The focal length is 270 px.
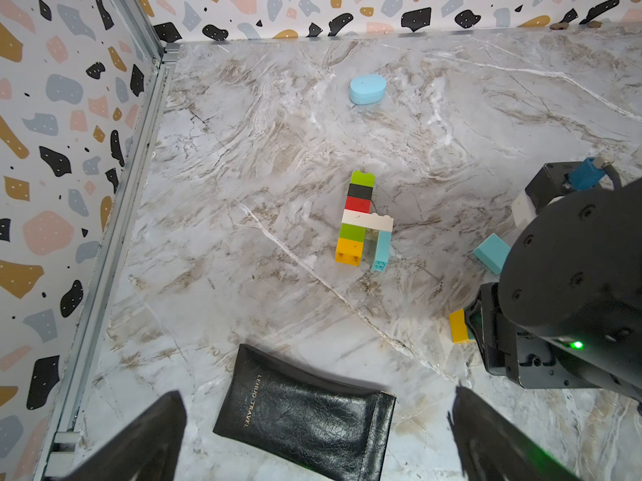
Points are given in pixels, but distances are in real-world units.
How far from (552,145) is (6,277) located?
2.456ft

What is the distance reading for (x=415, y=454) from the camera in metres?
0.28

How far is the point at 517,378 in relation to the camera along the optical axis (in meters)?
0.18

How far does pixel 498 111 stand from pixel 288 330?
469mm

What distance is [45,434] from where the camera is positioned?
12.65 inches

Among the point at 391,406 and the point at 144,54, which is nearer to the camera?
the point at 391,406

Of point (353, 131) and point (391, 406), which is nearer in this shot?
point (391, 406)

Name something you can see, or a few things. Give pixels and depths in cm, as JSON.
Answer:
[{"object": "brick assembly", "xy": [357, 220], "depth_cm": 34.7}, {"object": "pouch", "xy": [304, 417], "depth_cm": 27.4}]

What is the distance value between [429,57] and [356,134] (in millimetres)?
220

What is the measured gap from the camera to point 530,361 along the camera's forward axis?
17.9 centimetres

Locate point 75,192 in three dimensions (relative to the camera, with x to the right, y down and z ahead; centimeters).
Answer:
(-35.5, -6.4, 38.8)

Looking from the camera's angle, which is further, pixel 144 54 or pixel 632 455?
pixel 144 54

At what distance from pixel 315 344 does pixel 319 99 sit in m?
0.38

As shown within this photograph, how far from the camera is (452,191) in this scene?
1.311 ft

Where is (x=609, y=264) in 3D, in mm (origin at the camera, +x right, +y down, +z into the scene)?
(93, 7, 88)

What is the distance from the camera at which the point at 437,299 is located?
13.32 inches

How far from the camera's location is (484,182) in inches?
15.92

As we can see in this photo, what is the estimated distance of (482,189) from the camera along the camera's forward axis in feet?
1.31
